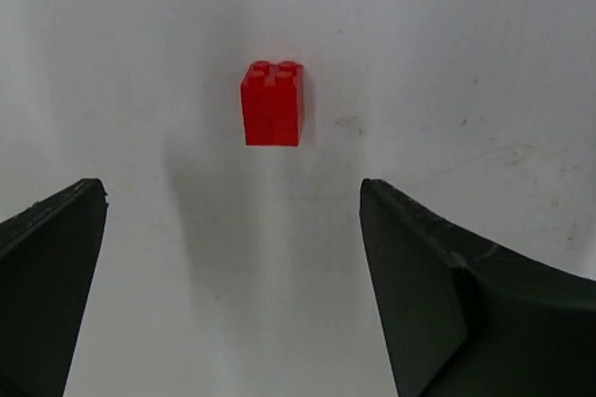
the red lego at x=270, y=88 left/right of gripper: Right
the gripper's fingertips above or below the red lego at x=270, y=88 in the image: Below
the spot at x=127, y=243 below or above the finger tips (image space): Below
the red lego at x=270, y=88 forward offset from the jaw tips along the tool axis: 2 cm
